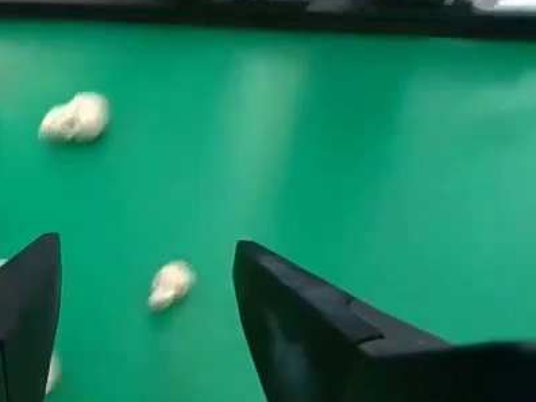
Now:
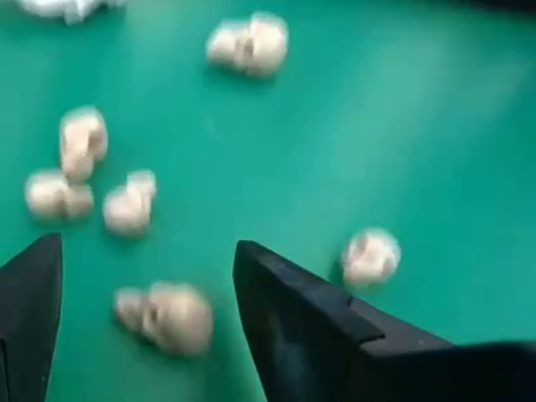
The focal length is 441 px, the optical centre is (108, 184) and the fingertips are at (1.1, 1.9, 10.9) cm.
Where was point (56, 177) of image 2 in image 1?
out of view
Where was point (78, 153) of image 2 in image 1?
out of view
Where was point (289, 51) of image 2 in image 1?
[113, 112]
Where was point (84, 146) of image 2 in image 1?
out of view
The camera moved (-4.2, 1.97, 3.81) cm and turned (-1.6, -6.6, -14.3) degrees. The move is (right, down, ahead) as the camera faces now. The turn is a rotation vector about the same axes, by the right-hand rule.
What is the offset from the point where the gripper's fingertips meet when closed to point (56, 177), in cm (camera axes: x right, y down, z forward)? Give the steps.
Same point in image 1: out of view, so can't triangulate
Depth ≈ 14.6 cm
Right of the camera = (x - centre x) * depth / focal length = (56 - 108) * 14.6 / 441 = -1.7 cm
Down from the camera = (y - centre y) * depth / focal length = (177 - 184) * 14.6 / 441 = -0.2 cm
Offset = (right, down, depth) - fingertips = (-1.7, -0.2, 14.6) - (1.1, 1.9, 10.9) = (-2.8, -2.1, 3.7) cm
Between the fingers? no
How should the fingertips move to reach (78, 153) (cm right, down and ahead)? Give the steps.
Same point in image 1: out of view, so can't triangulate
Depth ≈ 14.8 cm
Right of the camera = (x - centre x) * depth / focal length = (78 - 108) * 14.8 / 441 = -1.0 cm
Down from the camera = (y - centre y) * depth / focal length = (153 - 184) * 14.8 / 441 = -1.0 cm
Offset = (right, down, depth) - fingertips = (-1.0, -1.0, 14.8) - (1.1, 1.9, 10.9) = (-2.1, -2.9, 3.9) cm
Between the fingers? no
